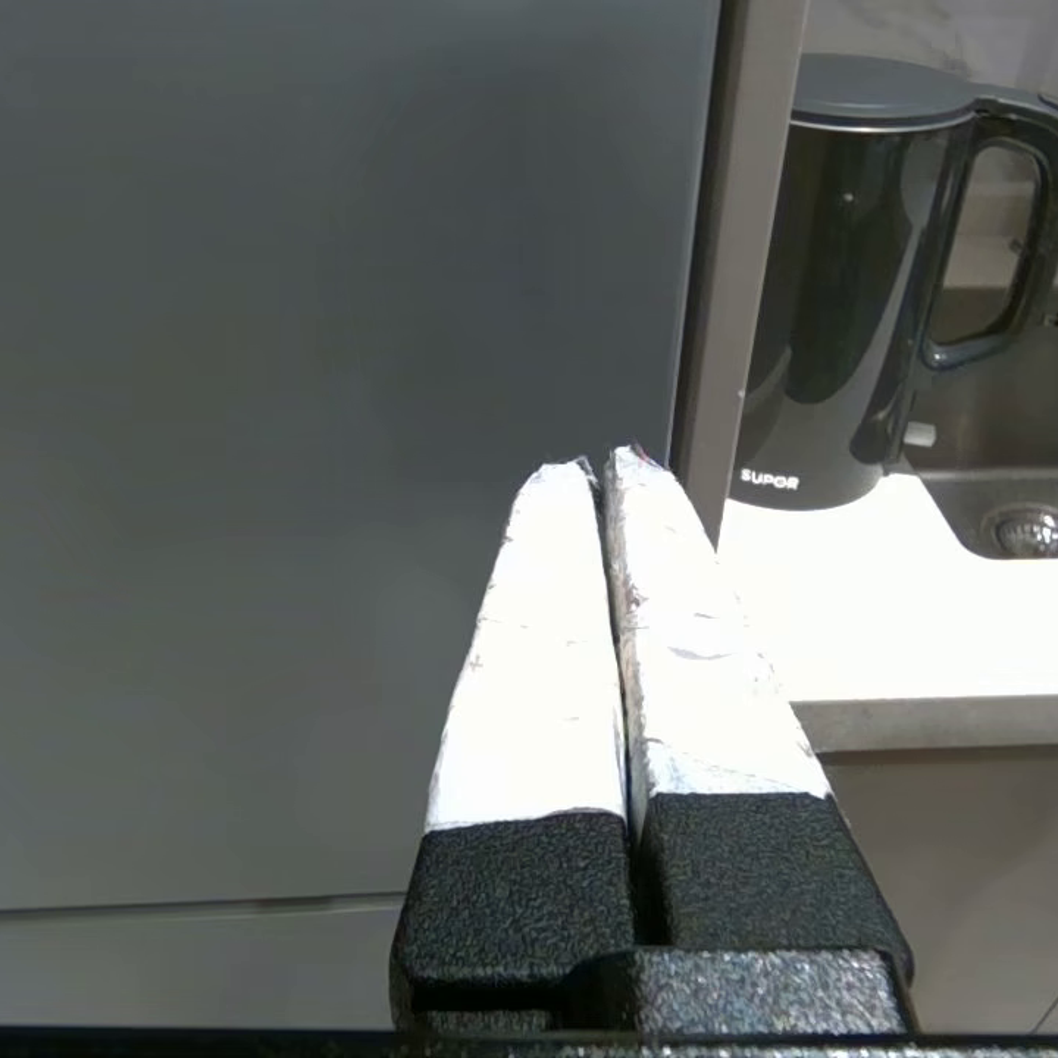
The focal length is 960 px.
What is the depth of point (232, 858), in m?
0.411
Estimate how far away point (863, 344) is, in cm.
48.9
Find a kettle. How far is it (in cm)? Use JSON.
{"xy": [891, 122], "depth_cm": 42.2}
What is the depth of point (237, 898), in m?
0.433
